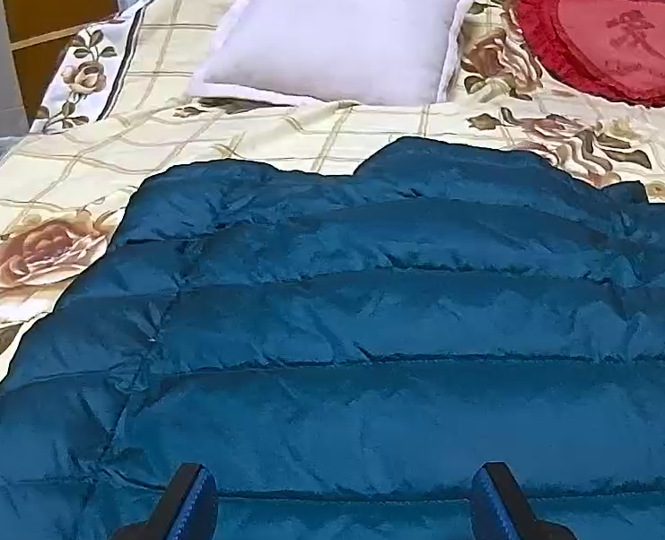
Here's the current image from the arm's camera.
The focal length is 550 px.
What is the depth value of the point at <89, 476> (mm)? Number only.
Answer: 181
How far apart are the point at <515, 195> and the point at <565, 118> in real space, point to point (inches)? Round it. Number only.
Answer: 21
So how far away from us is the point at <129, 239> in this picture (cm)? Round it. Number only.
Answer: 31
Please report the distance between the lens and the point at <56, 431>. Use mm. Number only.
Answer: 189
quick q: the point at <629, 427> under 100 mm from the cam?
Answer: no
